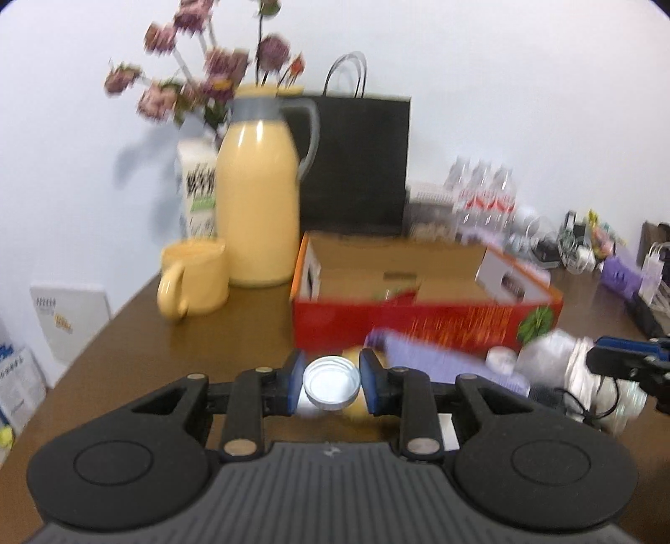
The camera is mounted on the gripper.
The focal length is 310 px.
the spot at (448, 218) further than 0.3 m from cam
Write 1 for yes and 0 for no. 1
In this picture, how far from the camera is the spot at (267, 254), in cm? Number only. 47
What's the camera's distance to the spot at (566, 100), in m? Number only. 0.60
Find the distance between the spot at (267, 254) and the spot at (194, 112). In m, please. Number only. 0.32
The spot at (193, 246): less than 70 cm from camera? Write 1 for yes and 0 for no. 1
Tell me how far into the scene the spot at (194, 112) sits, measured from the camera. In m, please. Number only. 0.49
